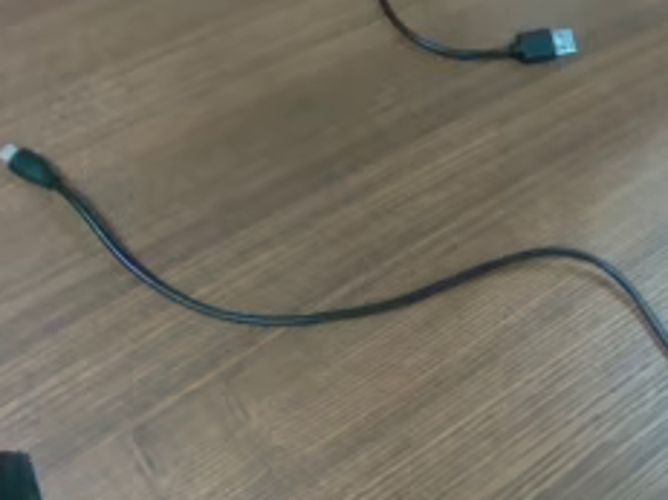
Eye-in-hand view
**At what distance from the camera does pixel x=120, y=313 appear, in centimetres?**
Roughly 37.5 centimetres.

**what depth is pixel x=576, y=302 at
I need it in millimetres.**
The camera is 390 millimetres from pixel x=576, y=302.

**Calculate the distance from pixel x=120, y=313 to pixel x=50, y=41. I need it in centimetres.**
Straight line: 13.3 centimetres.

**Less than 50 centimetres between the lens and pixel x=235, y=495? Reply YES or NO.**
YES

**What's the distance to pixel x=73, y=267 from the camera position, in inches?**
15.0 inches.

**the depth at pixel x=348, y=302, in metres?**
Estimated at 0.383 metres.

